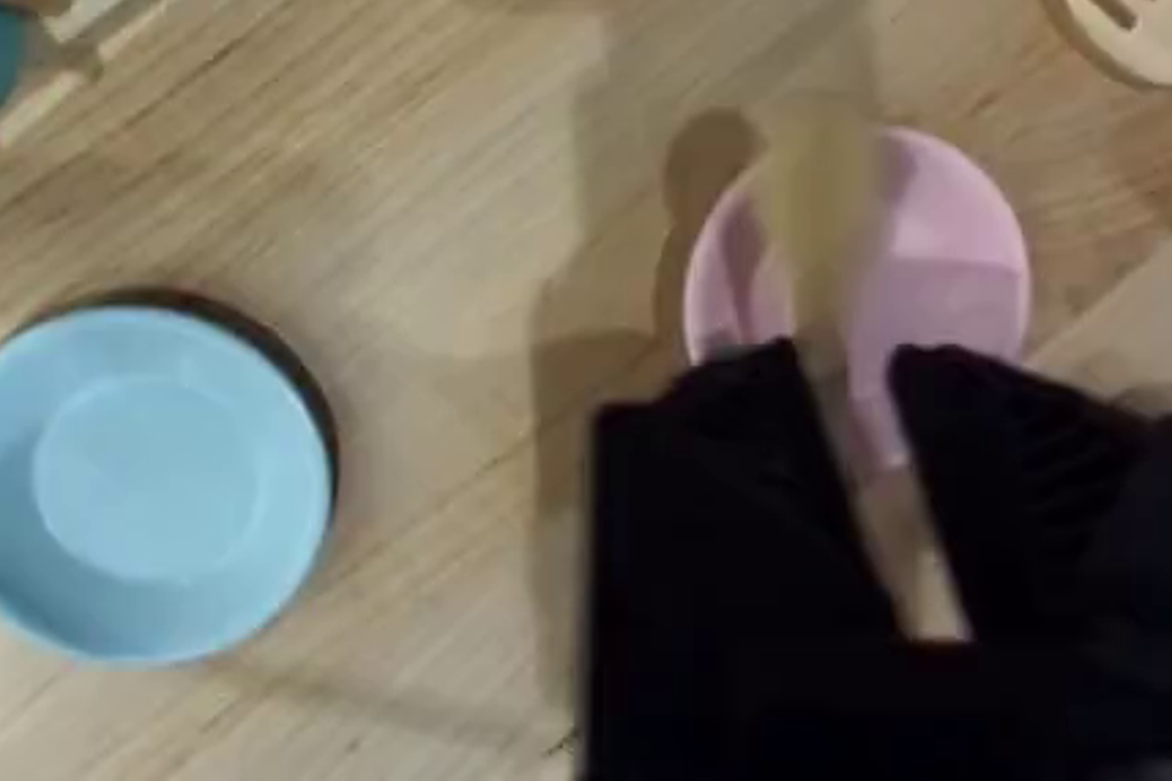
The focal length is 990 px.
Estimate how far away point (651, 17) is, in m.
0.21
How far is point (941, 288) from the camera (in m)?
0.23
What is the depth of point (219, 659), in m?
0.23
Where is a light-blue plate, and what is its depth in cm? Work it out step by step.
Pixel: (132, 462)
Endpoints: (132, 307), (132, 662)
Size in pixels = 662 - 307 = 355 px
True size ≈ 7.8 cm
Depth = focal length * true size / size in pixels = 990 * 7.8 / 355 = 21.8 cm
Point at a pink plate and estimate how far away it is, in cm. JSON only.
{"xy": [946, 263], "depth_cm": 22.6}
